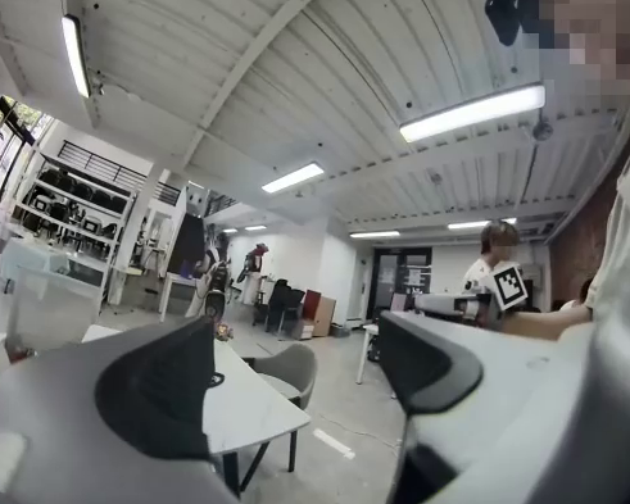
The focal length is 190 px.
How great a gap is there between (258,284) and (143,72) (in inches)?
181.27

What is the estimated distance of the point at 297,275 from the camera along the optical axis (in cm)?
493.7

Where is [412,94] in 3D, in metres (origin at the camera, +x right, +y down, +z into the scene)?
(0.923, -1.383, 1.317)

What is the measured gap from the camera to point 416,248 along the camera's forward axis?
17.975 feet

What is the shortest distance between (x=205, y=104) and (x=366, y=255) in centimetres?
545.2

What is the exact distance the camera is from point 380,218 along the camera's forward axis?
4416 millimetres

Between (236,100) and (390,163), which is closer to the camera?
(236,100)

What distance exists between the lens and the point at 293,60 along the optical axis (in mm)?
1161

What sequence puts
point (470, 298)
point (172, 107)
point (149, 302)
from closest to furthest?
point (470, 298), point (172, 107), point (149, 302)

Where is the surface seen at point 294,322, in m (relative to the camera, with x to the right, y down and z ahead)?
(-0.410, 1.479, 3.966)

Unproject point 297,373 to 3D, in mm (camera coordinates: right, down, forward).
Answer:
(-99, 761, 1123)

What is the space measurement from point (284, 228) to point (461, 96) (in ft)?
16.340

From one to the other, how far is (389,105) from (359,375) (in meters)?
3.072

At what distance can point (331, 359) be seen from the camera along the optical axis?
305.5 centimetres

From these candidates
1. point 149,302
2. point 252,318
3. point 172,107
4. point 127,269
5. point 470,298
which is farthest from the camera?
point 252,318

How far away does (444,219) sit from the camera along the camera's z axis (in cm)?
351.9

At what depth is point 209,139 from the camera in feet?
7.727

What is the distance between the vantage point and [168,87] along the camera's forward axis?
1.373 m

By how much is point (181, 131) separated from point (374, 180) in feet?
9.822

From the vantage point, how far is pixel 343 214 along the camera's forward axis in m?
4.621

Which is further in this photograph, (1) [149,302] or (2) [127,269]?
(1) [149,302]

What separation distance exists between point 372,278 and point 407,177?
399.5 cm
